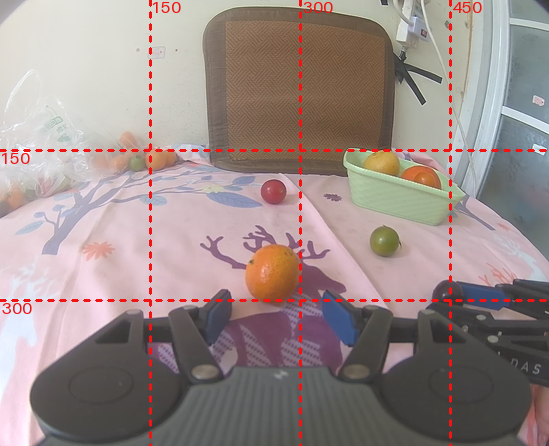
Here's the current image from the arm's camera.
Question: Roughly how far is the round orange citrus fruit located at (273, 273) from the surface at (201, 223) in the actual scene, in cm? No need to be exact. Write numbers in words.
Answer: thirteen centimetres

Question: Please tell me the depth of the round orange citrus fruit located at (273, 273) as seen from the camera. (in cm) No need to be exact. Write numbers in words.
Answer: fifteen centimetres

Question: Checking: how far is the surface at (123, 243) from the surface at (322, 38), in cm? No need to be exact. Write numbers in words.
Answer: forty-seven centimetres

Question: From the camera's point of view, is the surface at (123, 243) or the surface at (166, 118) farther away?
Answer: the surface at (166, 118)

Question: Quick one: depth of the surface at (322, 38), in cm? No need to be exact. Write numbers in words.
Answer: thirty-seven centimetres

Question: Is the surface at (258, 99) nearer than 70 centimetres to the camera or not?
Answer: yes

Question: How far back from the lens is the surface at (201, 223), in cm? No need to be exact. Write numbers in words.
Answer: twenty-five centimetres

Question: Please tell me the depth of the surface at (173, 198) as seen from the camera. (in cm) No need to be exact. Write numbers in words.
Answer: twenty-nine centimetres

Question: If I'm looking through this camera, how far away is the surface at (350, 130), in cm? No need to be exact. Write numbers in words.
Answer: forty-nine centimetres

